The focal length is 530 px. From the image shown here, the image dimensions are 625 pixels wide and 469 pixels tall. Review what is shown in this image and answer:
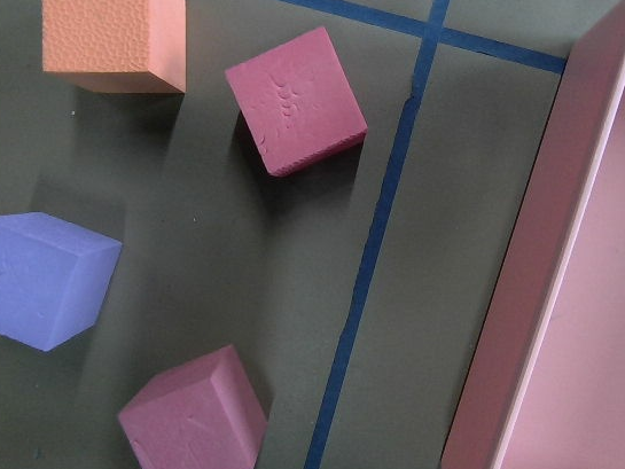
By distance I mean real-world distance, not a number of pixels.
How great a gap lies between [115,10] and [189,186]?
0.11m

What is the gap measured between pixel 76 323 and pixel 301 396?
151 mm

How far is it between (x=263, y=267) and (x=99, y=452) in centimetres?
17.3

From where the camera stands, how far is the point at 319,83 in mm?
286

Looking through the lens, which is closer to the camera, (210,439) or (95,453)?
(210,439)

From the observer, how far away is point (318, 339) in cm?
35.8

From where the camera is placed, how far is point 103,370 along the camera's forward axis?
370mm

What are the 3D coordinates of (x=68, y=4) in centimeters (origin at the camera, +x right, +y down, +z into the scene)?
(-13.2, -12.5, 28.9)

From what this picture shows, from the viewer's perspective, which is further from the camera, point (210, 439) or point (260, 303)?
point (260, 303)

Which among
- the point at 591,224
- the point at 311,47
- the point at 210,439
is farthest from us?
the point at 591,224

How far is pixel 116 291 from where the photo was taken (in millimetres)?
364

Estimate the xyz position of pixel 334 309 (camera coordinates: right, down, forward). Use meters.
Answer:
(0.015, 0.050, 0.355)

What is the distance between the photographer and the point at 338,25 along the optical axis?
1.109 ft

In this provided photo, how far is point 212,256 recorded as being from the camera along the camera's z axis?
357 millimetres

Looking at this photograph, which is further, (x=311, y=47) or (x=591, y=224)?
(x=591, y=224)

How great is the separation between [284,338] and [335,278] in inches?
2.10

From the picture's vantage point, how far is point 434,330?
1.155 ft

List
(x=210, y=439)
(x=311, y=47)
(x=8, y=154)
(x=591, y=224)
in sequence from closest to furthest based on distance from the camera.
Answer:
(x=311, y=47), (x=210, y=439), (x=591, y=224), (x=8, y=154)

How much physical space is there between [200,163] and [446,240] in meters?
0.17

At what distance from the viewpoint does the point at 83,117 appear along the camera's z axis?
35.4 centimetres

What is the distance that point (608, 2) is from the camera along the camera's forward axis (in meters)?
0.33

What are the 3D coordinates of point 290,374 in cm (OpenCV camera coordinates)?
(-1.5, 9.4, 36.1)

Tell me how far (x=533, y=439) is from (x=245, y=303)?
213mm
